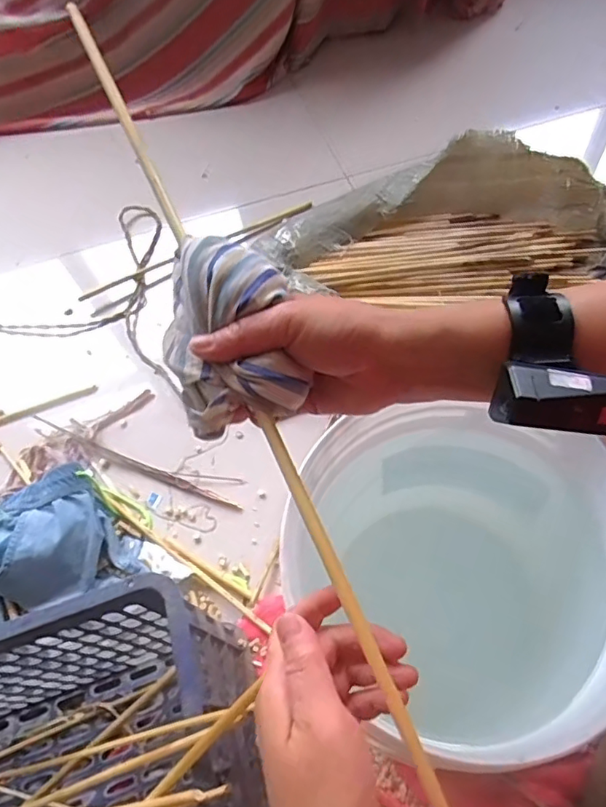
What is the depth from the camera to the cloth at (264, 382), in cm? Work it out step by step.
Opposite edges: (213, 235), (213, 440)
True size parallel to the image plane ~ 11.9 cm
Size in pixels = 440 - 235 = 205 px
Focal length ~ 540 px
Distance = focal length * true size / size in pixels = 540 * 11.9 / 205 = 31.3 cm
